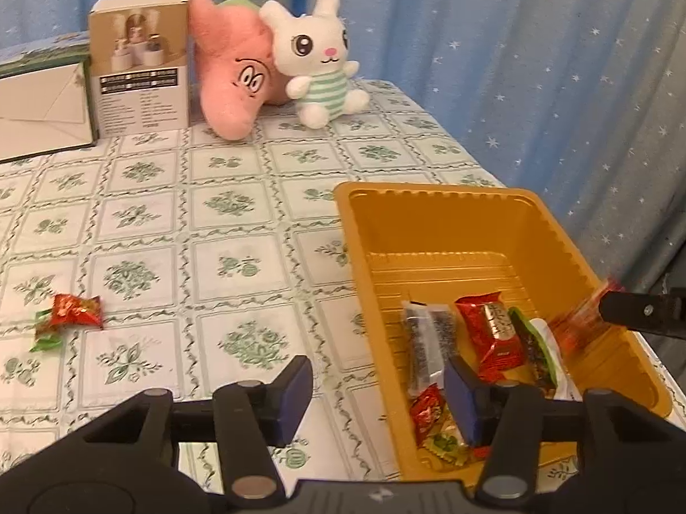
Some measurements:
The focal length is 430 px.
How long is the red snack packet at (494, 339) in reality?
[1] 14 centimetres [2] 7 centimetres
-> [2]
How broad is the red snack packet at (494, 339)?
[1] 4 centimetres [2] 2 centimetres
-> [1]
